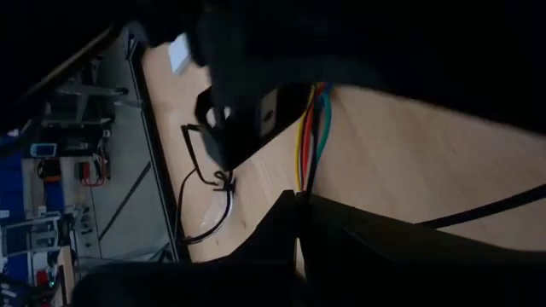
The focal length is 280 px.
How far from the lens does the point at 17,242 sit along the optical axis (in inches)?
134.44

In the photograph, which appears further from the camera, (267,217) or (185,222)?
(185,222)

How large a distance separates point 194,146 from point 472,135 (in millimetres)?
346

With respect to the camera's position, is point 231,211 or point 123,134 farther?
point 123,134

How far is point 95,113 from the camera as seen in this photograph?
3.472 metres

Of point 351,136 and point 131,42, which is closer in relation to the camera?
point 351,136

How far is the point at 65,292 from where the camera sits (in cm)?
186.1

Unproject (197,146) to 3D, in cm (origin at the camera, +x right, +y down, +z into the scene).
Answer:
(-11.3, -1.4, 40.6)

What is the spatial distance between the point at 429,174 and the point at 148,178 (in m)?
2.874

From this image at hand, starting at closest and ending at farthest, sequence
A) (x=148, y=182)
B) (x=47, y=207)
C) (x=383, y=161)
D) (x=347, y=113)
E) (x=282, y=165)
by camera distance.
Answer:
(x=383, y=161)
(x=347, y=113)
(x=282, y=165)
(x=148, y=182)
(x=47, y=207)

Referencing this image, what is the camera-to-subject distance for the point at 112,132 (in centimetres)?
353.5

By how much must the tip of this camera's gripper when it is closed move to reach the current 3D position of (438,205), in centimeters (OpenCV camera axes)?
(10.1, 1.4, 7.6)

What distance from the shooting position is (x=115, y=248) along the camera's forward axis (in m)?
3.543

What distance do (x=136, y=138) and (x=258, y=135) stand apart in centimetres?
312.6

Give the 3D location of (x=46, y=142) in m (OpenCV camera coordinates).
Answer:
(-2.724, -0.156, 3.258)

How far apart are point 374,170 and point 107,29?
0.196 metres

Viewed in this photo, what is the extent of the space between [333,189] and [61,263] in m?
2.408

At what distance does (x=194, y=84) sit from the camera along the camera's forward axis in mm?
412

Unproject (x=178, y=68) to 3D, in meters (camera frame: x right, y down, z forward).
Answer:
(-0.152, -0.139, 0.436)

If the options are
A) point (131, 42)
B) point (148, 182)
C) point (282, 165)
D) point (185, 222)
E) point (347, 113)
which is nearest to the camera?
point (347, 113)

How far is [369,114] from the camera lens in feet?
0.716

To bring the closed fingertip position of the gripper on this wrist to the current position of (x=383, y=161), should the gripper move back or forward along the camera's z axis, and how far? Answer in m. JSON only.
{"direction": "forward", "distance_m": 0.103}

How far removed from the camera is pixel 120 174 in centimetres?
332.0

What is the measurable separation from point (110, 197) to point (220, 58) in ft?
13.781

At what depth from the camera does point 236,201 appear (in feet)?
1.139

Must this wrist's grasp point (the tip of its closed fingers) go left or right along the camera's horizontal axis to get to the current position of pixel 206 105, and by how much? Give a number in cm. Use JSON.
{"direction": "left", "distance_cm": 3.7}

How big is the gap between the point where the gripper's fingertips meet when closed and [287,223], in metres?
0.034
